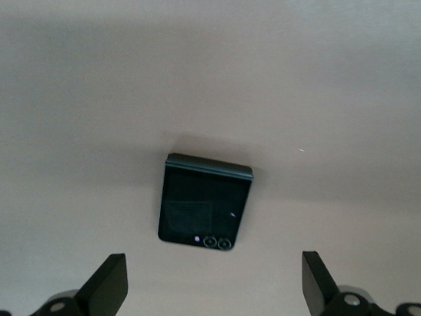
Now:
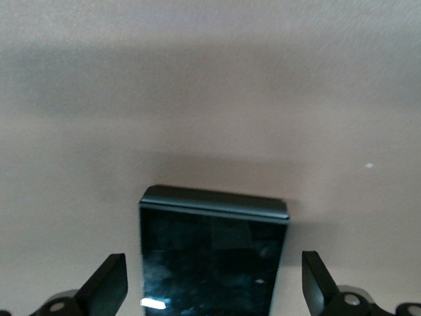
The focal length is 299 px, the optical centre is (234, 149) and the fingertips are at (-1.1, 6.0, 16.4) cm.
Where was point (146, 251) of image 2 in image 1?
[165, 192]
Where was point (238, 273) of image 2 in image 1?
[220, 209]
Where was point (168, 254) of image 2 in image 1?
[178, 196]
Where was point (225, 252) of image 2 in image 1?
[213, 195]
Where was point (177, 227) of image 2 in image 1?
[186, 179]
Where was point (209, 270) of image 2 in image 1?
[202, 207]
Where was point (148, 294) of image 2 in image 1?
[162, 221]
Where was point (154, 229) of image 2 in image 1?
[172, 179]
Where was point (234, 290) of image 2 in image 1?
[216, 220]
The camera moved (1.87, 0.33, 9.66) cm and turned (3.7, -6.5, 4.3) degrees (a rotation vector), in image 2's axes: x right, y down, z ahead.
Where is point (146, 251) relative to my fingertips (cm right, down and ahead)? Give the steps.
In image 1: (165, 192)
Lens distortion: small
With the camera's turn undone = (165, 192) rotated by (-3.7, 6.5, -4.3) degrees = (203, 215)
Shift in x = 203 - 146 = 57 px
Pixels from centre = 203 - 234 = -31 px
Depth = (focal length · move right - pixels from centre · move ahead) / shift = (299 · 1.87 - (-31) · 9.66) / 57 = (559.13 - (-299.46)) / 57 = 858.59 / 57 = 15.1 cm
Right of the camera = (x - centre x) · depth / focal length = (146 - 234) · 15.1 / 299 = -4.4 cm
Down from the camera = (y - centre y) · depth / focal length = (251 - 149) · 15.1 / 299 = 5.2 cm
Offset = (right, down, depth) - fingertips = (-4.4, 5.2, 15.1) - (-1.1, 6.0, 16.4) = (-3.3, -0.8, -1.3) cm
Between the fingers? maybe
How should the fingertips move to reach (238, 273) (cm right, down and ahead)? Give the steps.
In image 1: (220, 209)
Lens distortion: small
With the camera's turn undone = (220, 209) rotated by (-3.7, 6.5, -4.3) degrees = (259, 229)
Shift in y = 229 - 273 = -44 px
Pixels from centre = 229 - 149 = 80 px
Depth = (focal length · move down - pixels from centre · move ahead) / shift = (299 · 0.33 - 80 · 9.66) / (-44) = (98.67 - 772.8) / (-44) = -674.13 / (-44) = 15.3 cm
Right of the camera = (x - centre x) · depth / focal length = (238 - 234) · 15.3 / 299 = 0.2 cm
Down from the camera = (y - centre y) · depth / focal length = (273 - 149) · 15.3 / 299 = 6.3 cm
Offset = (right, down, depth) - fingertips = (0.2, 6.3, 15.3) - (-1.1, 6.0, 16.4) = (1.3, 0.3, -1.1) cm
Between the fingers? yes
